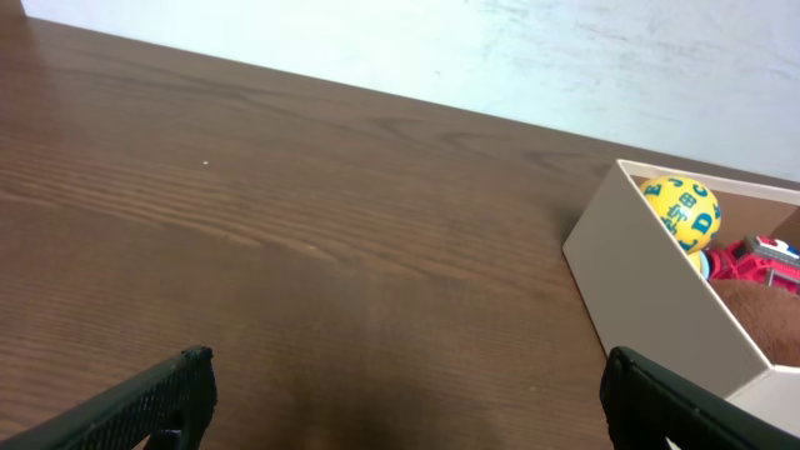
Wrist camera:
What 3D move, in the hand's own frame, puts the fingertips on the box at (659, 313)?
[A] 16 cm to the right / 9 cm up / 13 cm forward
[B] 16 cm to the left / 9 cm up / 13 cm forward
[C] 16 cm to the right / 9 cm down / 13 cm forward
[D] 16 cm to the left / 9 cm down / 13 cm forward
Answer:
[C] 16 cm to the right / 9 cm down / 13 cm forward
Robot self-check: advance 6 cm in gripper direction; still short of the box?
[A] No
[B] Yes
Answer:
[B] Yes
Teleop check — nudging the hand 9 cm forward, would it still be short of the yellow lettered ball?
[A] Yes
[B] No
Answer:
[A] Yes
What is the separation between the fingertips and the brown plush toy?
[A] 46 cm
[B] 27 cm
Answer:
[B] 27 cm
